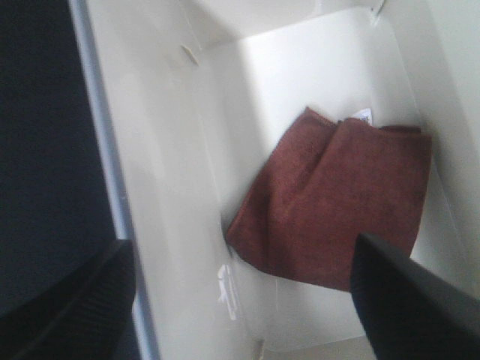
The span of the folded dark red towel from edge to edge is 15cm.
